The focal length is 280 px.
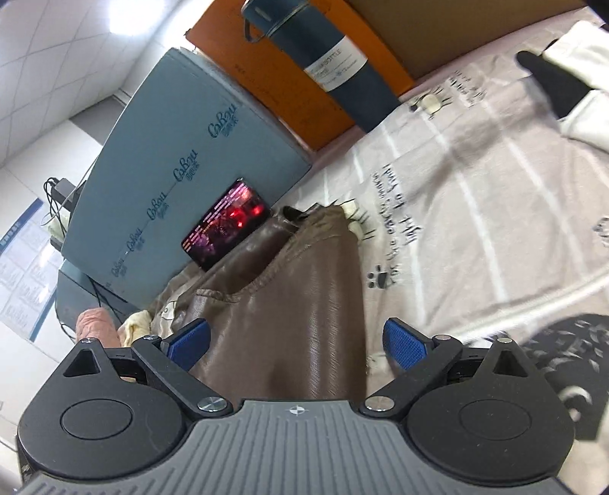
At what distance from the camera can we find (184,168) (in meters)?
0.382

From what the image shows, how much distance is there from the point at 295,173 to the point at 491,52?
1.056 ft

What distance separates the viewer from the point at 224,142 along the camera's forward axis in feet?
1.199

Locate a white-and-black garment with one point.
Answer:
(571, 95)

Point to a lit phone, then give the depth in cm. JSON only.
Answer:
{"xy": [228, 225], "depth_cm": 41.5}

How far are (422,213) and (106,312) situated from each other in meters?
0.569

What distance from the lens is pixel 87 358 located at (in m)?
0.069

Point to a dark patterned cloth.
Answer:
(571, 358)

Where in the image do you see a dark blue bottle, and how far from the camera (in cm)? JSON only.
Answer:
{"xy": [335, 72], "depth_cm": 26.0}

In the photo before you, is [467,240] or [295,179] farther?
[295,179]

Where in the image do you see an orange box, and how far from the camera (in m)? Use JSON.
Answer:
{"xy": [282, 88], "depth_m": 0.340}

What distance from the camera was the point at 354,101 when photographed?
0.933 feet

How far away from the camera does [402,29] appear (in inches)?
10.36

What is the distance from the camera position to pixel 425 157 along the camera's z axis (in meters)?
0.179

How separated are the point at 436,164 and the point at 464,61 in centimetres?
22.6

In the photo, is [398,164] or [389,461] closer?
[389,461]

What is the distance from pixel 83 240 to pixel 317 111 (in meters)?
0.475

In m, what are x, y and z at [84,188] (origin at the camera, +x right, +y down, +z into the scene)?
(-0.358, -0.109, 0.377)

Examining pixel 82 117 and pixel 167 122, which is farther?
pixel 82 117

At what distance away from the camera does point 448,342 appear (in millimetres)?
84

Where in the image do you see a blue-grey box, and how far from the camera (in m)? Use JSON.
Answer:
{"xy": [171, 183], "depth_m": 0.393}

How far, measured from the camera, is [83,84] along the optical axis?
7.089 feet

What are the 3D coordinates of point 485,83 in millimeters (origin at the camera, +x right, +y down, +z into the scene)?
(178, -158, 185)
